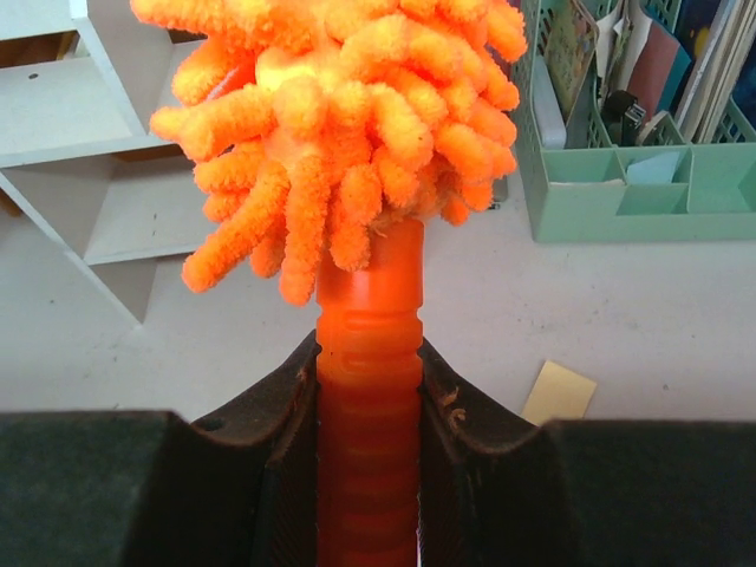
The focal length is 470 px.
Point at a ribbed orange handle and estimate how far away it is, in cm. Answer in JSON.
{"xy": [369, 324], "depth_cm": 10.0}
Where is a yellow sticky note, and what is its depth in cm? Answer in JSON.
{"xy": [562, 392], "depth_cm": 45.6}
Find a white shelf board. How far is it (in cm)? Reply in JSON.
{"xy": [150, 217], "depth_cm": 49.1}
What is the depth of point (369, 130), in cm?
8.5
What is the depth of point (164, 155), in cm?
55.3
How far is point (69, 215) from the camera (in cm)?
45.2
